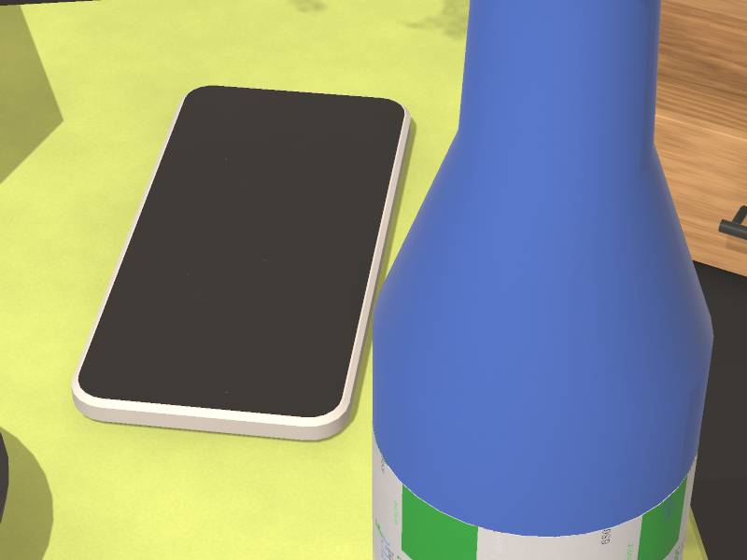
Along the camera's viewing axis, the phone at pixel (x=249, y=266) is 22 inches out.
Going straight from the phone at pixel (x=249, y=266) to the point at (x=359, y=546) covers 4 inches.
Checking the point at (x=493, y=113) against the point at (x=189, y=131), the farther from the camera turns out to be the point at (x=189, y=131).
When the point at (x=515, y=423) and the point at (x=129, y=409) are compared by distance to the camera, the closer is the point at (x=515, y=423).
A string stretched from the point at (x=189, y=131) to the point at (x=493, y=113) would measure 13 inches.
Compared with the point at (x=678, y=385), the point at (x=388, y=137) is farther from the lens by 11 inches.
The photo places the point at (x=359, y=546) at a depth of 19 inches.
